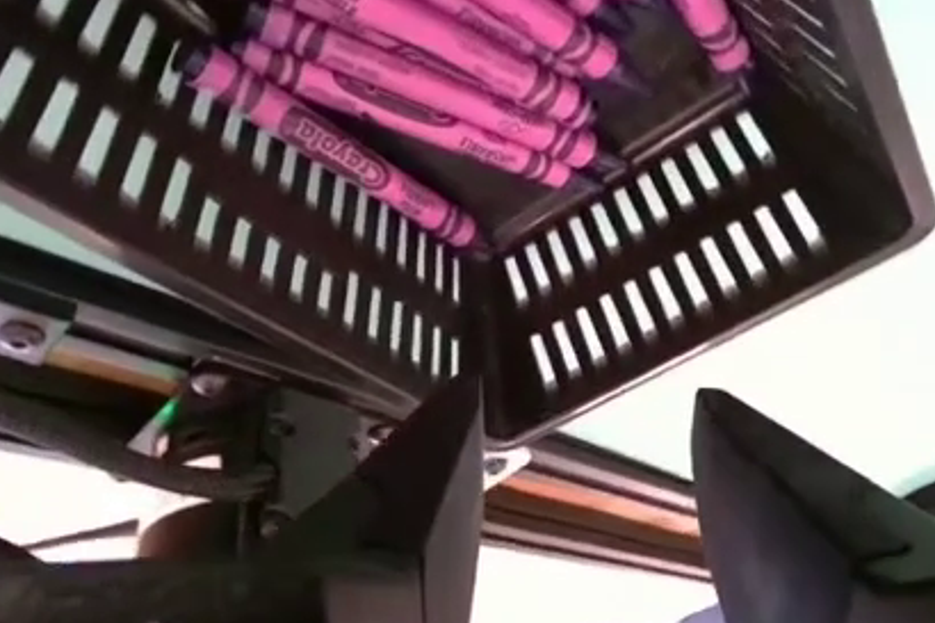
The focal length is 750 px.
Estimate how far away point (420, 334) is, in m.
0.17
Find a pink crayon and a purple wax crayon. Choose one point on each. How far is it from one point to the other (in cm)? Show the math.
Pink crayon: at (274, 110), depth ≈ 14.0 cm
Purple wax crayon: at (336, 90), depth ≈ 14.5 cm
Gap across the image ≈ 1.2 cm
Depth gap = 14.5 - 14.0 = 0.5 cm
Distance = √(gap across the image² + depth gap²) = √(1.2² + 0.5²) = 1.3 cm
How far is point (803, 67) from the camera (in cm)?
13.5
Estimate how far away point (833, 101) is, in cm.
13.3
